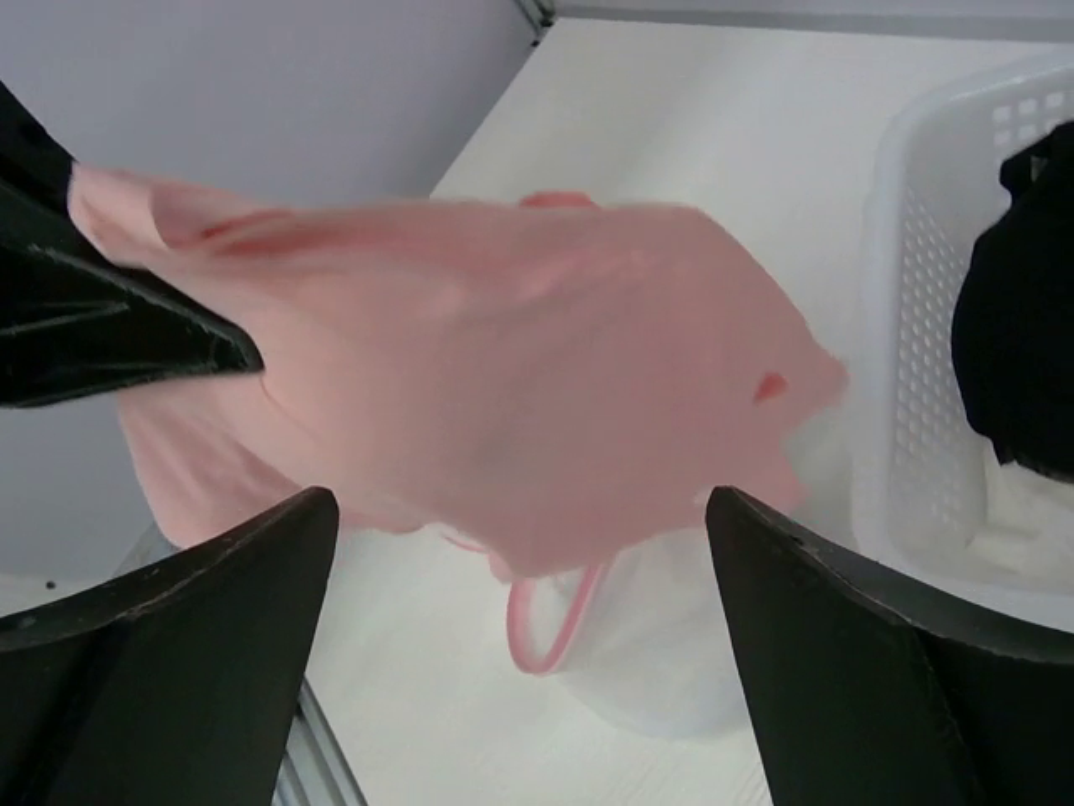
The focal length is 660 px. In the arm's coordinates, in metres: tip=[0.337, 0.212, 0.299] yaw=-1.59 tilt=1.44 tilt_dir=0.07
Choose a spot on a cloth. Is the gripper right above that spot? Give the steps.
Cloth: at (505, 370)
Going straight down, the gripper lands at: (811, 672)
Error right in the picture ~ -0.016 m
Error up in the picture ~ 0.050 m
Picture right, in the arm's axes = (cos(yaw), sin(yaw)) = (cos(-1.59), sin(-1.59)) = (-0.019, -1.000)
Picture up, in the arm's axes = (-sin(yaw), cos(yaw)) = (1.000, -0.019)
Move = error right * picture right + error up * picture up = -0.016 * (-0.019, -1.000) + 0.050 * (1.000, -0.019) = (0.050, 0.015) m
New position = tip + move = (0.337, 0.212) + (0.050, 0.015) = (0.387, 0.227) m
Length of the move = sqrt(0.050**2 + 0.015**2) = 0.052 m
Lined up (within 0.02 m)? 0.052 >= 0.02, so no
